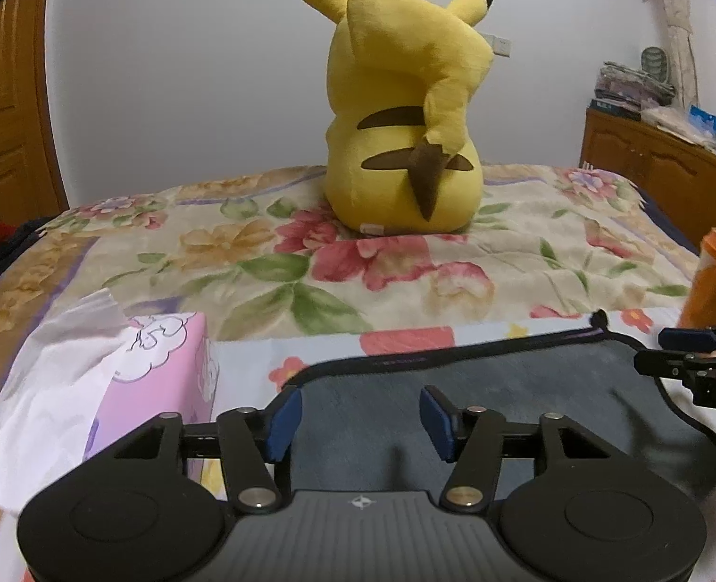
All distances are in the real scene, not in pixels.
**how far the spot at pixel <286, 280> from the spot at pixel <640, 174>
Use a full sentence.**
The spot at pixel <286, 280> and the spot at pixel <640, 174> are 1581 millimetres apart.

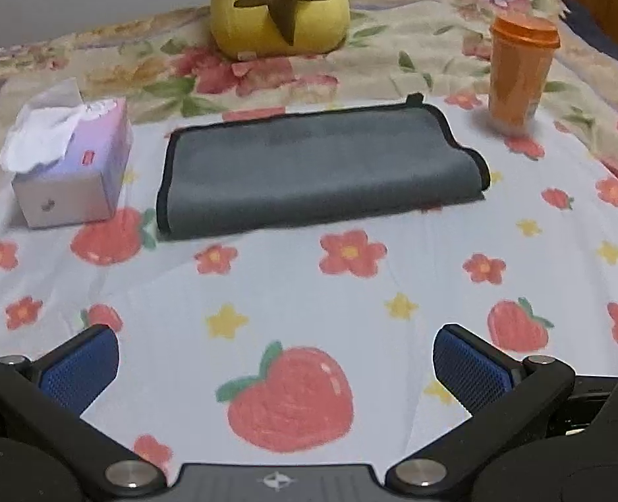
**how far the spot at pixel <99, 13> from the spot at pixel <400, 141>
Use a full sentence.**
The spot at pixel <99, 13> and the spot at pixel <400, 141> are 1498 millimetres apart.

